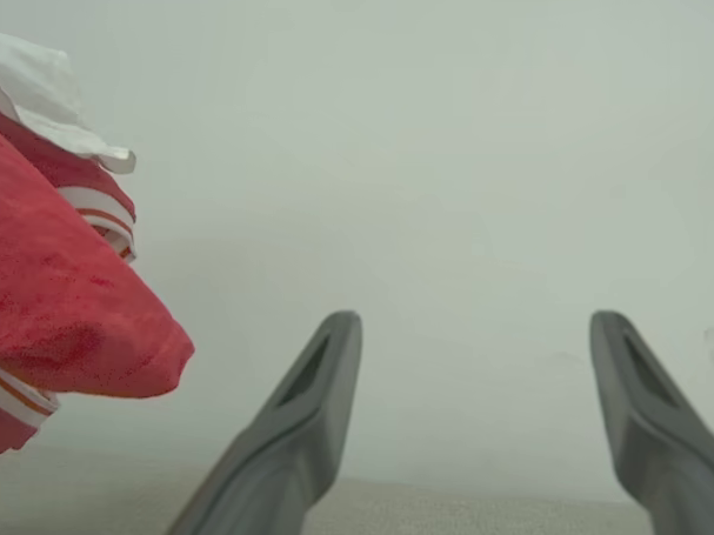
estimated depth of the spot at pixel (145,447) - 683 millimetres
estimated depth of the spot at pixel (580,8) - 519 millimetres
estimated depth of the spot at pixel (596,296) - 565 millimetres
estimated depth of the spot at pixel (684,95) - 514 millimetres
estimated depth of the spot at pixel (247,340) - 642 millimetres
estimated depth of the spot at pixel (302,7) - 569 millimetres
